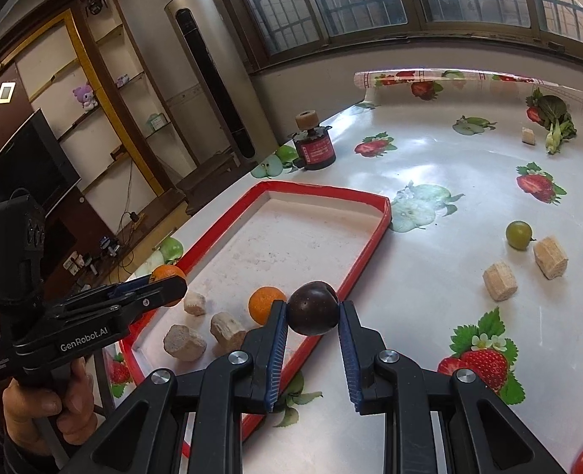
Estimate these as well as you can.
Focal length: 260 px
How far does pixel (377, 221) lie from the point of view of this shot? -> approx. 268 millimeters
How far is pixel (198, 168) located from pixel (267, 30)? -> approx. 1301 millimeters
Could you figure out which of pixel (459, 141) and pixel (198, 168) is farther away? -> pixel (198, 168)
